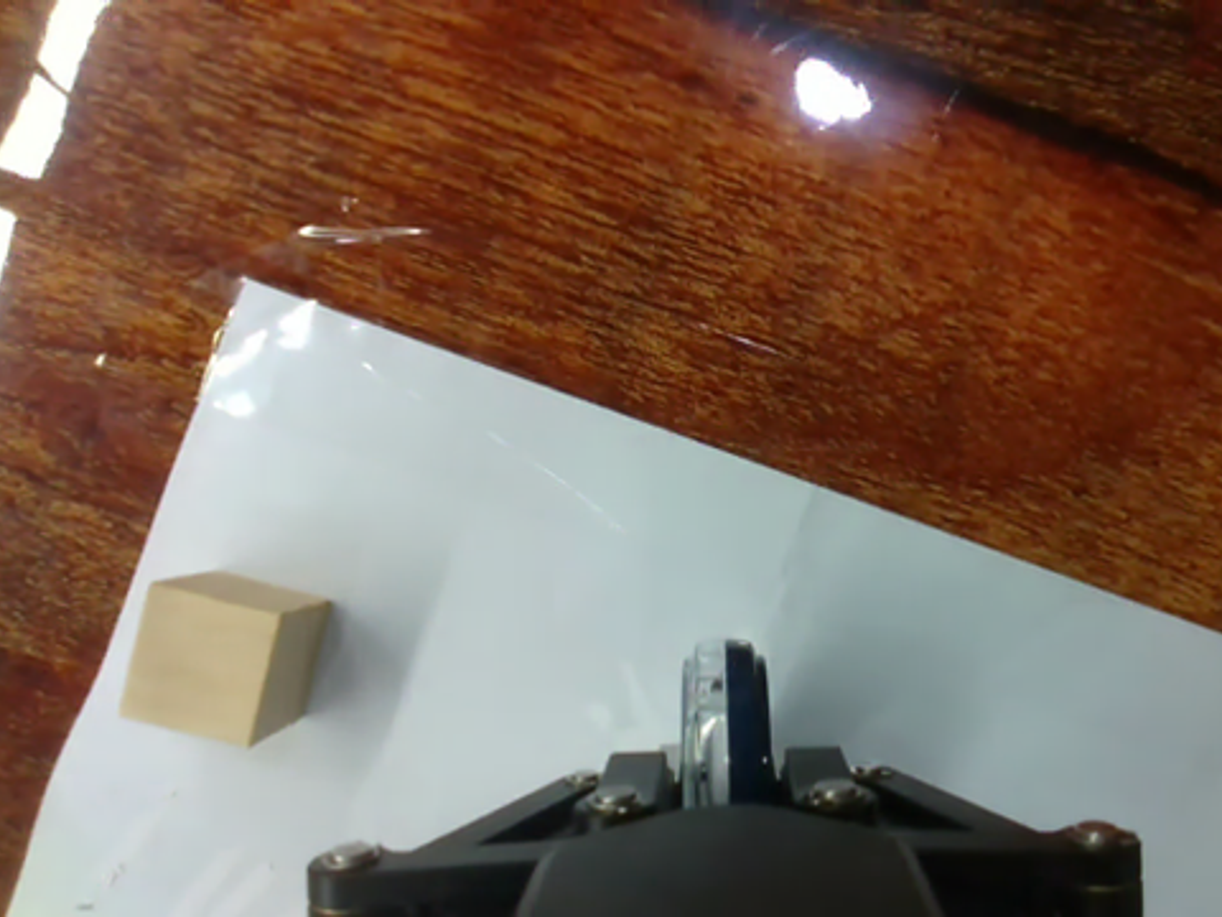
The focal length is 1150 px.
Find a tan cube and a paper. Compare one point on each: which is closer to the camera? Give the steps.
Tan cube: at (220, 673), depth ≈ 25.1 cm
Paper: at (530, 538), depth ≈ 28.1 cm
Compare the depths: 25.1 < 28.1
Answer: tan cube
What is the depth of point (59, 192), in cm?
28.4
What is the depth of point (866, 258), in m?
0.28
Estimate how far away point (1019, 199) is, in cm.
28.2
